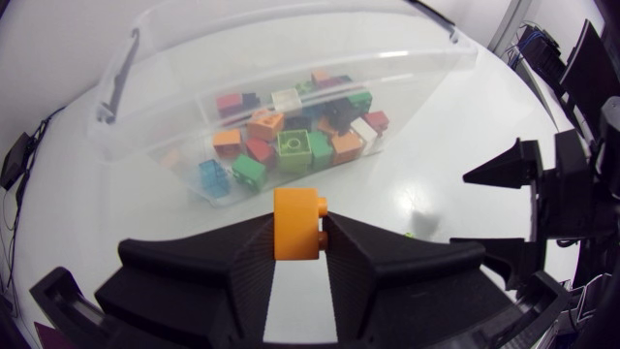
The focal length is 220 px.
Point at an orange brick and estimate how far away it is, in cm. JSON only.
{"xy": [297, 218], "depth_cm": 8.9}
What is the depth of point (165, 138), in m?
0.082
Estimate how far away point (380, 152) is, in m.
0.276
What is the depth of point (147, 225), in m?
0.214
